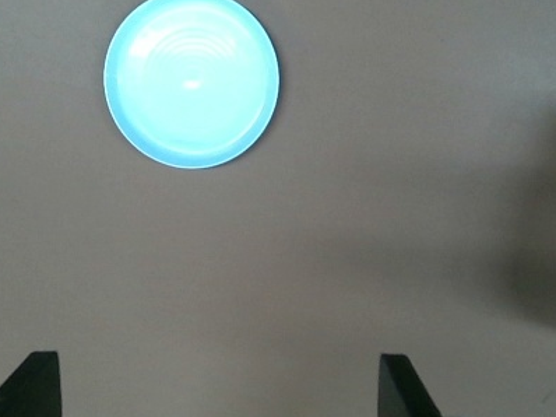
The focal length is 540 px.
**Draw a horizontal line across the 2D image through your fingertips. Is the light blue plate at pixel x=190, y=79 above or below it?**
above

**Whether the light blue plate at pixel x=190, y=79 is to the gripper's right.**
no

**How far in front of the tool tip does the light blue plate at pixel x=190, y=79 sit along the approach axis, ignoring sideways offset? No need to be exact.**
43 cm

